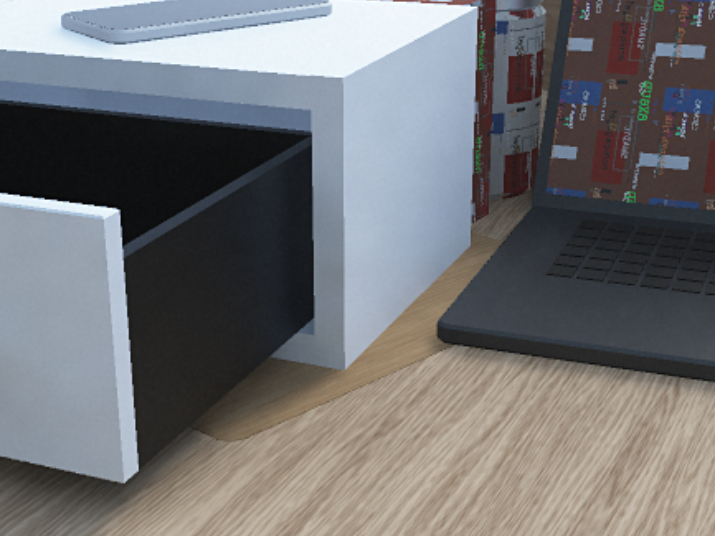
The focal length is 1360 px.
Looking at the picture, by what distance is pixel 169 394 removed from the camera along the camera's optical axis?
610 mm

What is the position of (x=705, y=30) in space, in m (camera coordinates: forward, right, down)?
(0.937, 0.237, -0.162)

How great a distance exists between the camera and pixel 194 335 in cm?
62.5

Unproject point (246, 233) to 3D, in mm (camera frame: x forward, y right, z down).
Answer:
(663, -54, -17)

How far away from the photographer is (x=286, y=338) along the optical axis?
724 mm

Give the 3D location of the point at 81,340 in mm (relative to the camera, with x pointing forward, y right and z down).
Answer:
(561, -114, 30)

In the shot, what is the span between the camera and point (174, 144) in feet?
2.54

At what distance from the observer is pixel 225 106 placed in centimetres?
95.8

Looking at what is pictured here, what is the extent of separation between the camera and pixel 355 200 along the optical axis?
71.4 cm

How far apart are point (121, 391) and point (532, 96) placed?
0.52m

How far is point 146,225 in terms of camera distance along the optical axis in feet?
2.62

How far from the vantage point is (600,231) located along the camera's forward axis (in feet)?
2.97

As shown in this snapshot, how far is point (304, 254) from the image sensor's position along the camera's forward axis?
0.73 m
